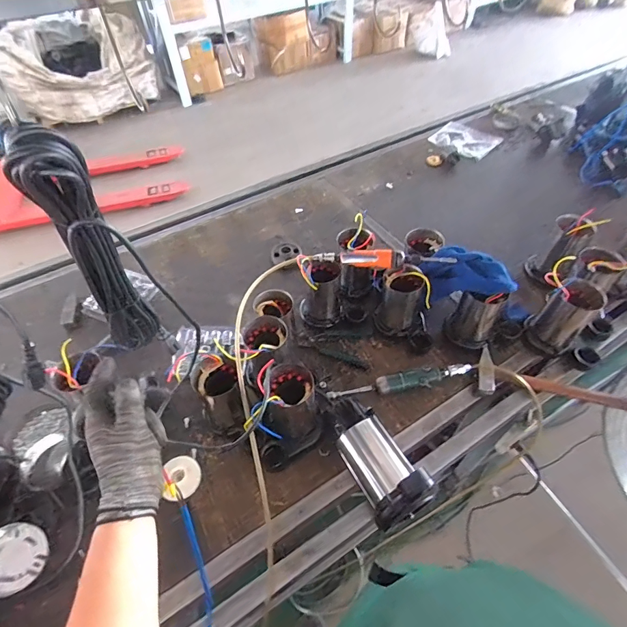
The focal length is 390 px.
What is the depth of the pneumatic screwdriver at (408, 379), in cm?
88.1
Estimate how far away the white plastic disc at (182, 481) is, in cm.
76.6
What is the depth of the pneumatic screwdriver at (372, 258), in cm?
88.3
